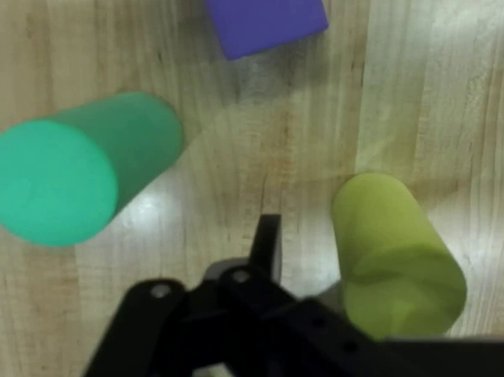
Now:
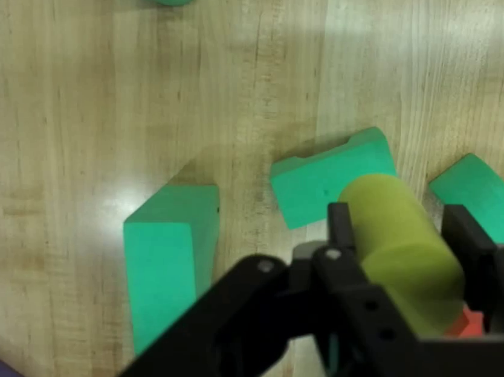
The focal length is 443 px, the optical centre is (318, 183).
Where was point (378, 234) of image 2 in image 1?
moved
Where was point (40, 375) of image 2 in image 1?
out of view
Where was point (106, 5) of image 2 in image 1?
hidden
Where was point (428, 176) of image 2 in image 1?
hidden
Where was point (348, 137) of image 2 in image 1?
hidden
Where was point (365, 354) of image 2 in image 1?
on the gripper
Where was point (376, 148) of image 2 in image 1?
hidden
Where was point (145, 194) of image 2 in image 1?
out of view
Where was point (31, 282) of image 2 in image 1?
out of view
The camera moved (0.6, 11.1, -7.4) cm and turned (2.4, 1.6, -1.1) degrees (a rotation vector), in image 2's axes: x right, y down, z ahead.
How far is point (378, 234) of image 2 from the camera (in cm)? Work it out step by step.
Match in image 1: it moved, so can't triangulate
Depth by eye ≈ 14.5 cm
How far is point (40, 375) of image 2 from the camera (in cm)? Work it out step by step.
Match in image 1: out of view, so can't triangulate
Depth by eye ≈ 34.7 cm
